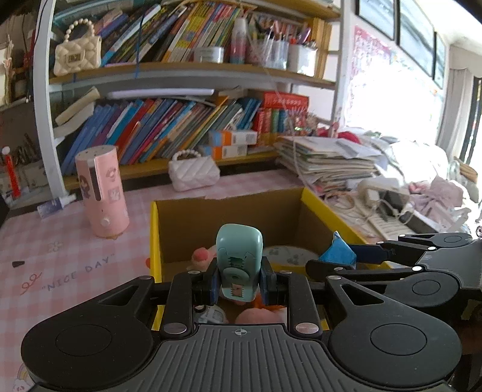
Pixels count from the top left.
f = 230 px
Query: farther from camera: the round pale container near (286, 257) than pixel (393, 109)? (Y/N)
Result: N
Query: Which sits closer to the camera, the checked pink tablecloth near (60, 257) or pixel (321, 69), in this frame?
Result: The checked pink tablecloth near (60, 257) is nearer.
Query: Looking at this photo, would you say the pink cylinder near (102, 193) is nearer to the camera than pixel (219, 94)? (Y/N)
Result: Y
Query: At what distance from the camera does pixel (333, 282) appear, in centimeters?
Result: About 8.8 cm.
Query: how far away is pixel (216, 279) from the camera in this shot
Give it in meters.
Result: Looks like 0.109 m.
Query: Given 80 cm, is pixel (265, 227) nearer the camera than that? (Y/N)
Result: Y
